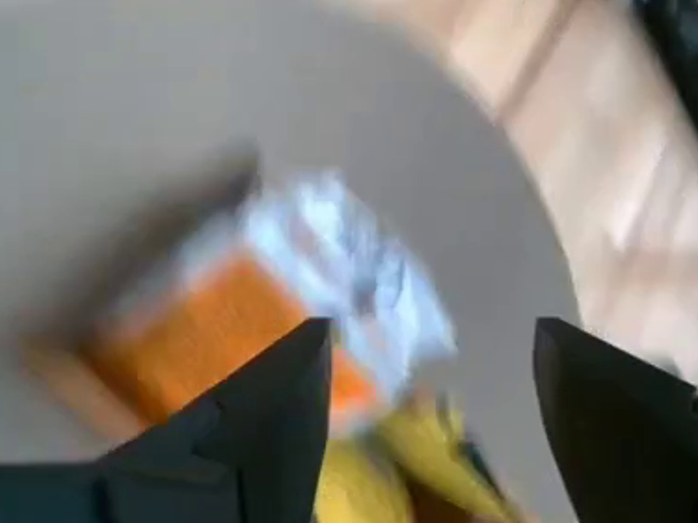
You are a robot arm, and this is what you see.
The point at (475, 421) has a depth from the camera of 292 millimeters.
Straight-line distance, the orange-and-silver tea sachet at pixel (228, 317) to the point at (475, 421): 179 millimeters.
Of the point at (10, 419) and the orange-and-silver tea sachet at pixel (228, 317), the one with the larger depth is the point at (10, 419).
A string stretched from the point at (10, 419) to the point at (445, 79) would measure 232 millimeters.
